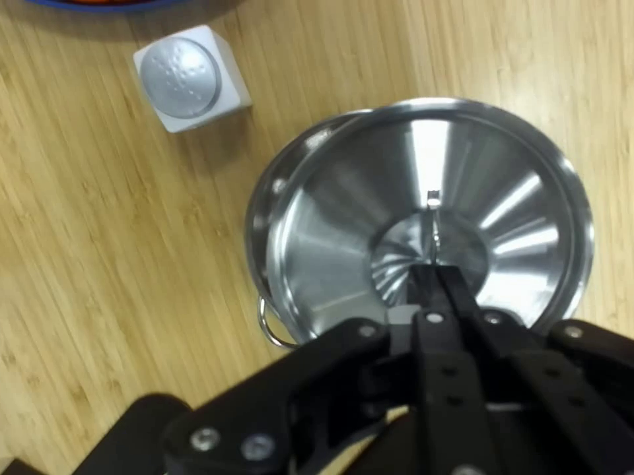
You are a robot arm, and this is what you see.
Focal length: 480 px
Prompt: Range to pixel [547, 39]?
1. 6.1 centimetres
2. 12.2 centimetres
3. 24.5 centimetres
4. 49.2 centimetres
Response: 3

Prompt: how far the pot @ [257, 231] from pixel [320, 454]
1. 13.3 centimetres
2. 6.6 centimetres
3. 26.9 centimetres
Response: 1

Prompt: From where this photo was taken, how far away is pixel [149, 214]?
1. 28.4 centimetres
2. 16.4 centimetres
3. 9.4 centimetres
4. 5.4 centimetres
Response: 1

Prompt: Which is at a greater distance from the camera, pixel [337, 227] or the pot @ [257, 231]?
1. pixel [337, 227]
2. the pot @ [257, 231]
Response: 2

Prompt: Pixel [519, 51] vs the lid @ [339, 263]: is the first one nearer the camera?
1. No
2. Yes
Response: 1

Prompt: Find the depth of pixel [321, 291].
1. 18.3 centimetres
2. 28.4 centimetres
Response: 1

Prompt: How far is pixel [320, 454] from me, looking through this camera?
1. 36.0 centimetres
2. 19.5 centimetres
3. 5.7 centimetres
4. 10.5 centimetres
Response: 4

